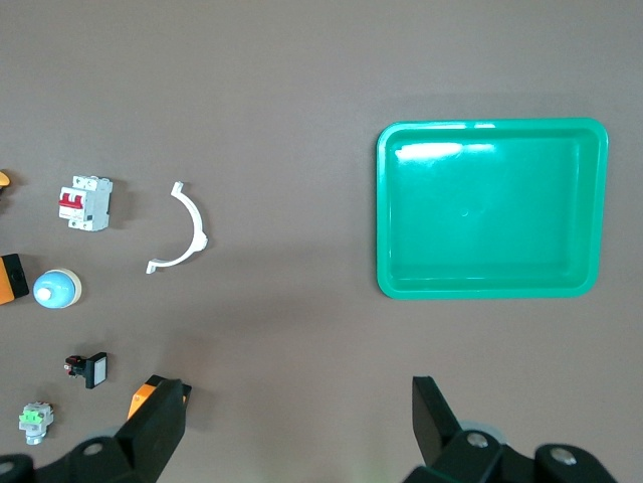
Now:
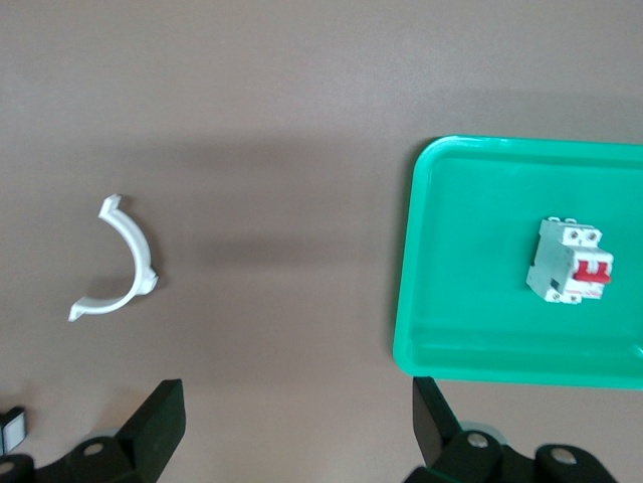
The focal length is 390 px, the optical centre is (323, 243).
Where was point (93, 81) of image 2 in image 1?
[169, 109]
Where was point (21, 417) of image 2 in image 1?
[104, 360]
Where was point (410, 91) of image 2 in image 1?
[370, 100]
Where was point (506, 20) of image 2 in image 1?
[425, 53]
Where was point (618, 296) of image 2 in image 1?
[536, 231]
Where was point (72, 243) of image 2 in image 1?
[149, 219]
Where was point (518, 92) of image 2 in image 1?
[440, 95]
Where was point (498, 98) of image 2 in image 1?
[428, 100]
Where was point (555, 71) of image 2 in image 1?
[461, 81]
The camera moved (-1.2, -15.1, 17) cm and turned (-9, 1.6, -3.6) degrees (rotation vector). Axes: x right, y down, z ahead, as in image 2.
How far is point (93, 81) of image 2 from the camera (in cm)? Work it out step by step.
Same point in image 1: (169, 109)
Lens distortion: small
With the camera's turn undone = (169, 109) rotated by (9, -1.6, 3.6) degrees = (156, 23)
Shift in x = 156 - 93 = 63 px
Pixels from centre = 156 - 323 = -167 px
Depth = (focal length * move right - pixels from centre * move ahead) / shift = (390 * (-1.2) - (-167) * 17) / 63 = (-468 - (-2839)) / 63 = 2371 / 63 = 37.6 cm
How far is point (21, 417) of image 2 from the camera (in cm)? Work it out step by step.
Same point in image 1: (104, 360)
Lens distortion: small
With the camera's turn undone = (104, 360) rotated by (9, -1.6, 3.6) degrees = (92, 283)
Shift in y = 283 - 417 = -134 px
Pixels from centre = 283 - 243 = 40 px
Depth = (focal length * move down - pixels from centre * move ahead) / shift = (390 * (-15.1) - 40 * 17) / (-134) = (-5889 - 680) / (-134) = -6569 / (-134) = 49.0 cm
